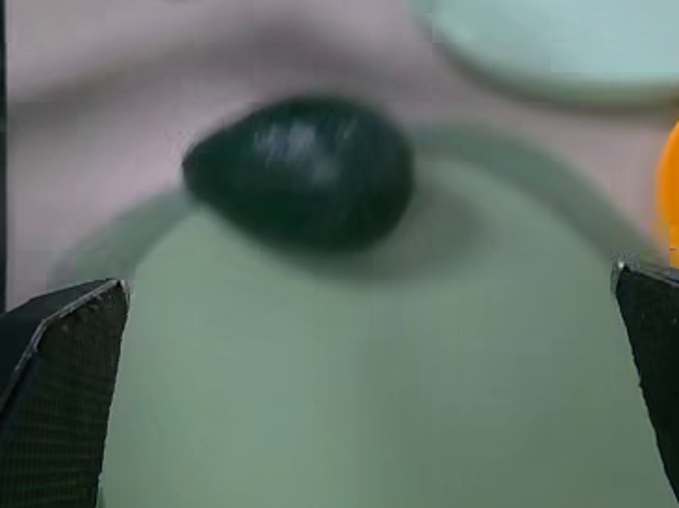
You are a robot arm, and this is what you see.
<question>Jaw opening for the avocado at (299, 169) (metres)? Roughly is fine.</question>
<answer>That'd be about 0.05 metres.</answer>
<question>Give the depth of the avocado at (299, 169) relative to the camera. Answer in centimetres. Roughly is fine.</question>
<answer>It's 23 centimetres away.</answer>
